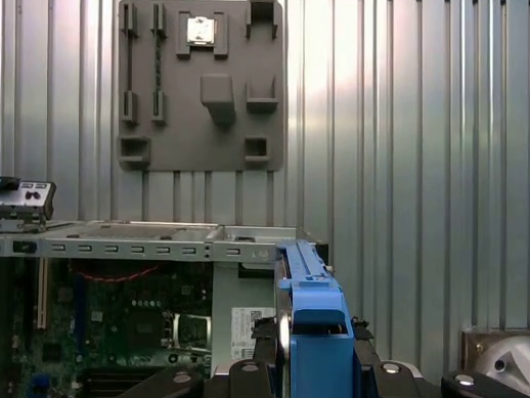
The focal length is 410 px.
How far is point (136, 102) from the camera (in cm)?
50.1
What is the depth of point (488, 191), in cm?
54.3
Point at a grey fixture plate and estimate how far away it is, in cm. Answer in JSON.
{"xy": [203, 89], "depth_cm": 37.6}
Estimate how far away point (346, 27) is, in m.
0.53
